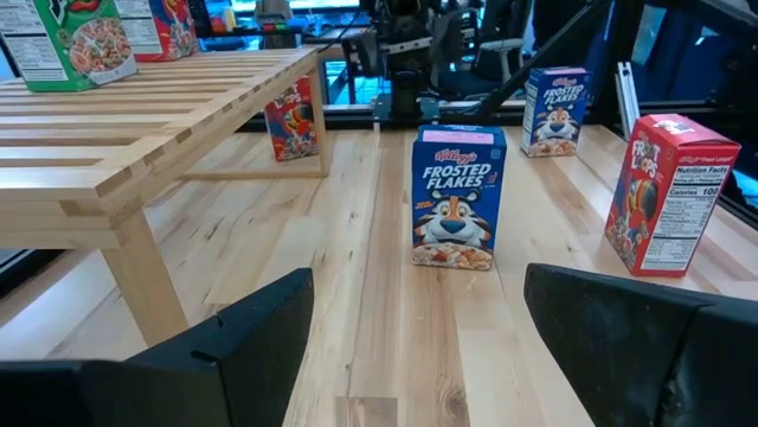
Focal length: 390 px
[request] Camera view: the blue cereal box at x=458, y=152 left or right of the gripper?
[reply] right
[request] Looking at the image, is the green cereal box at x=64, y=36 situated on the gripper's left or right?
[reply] left
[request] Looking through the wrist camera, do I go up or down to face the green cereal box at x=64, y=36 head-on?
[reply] up
